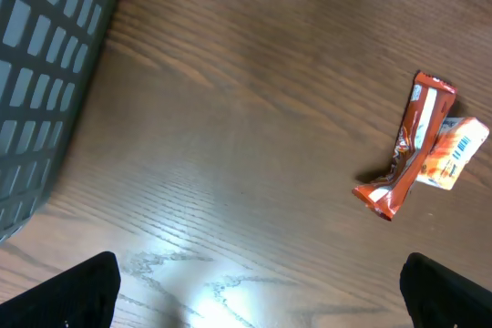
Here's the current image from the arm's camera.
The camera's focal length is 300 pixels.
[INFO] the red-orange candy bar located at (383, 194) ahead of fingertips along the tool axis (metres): 0.196
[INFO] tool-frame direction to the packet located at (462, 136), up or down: down
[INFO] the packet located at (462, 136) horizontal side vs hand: right
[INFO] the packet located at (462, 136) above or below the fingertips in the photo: above
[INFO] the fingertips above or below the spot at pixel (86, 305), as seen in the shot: above
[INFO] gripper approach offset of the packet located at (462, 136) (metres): 0.208
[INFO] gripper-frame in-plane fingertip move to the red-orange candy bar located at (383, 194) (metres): 0.132 to the right and 0.093 down
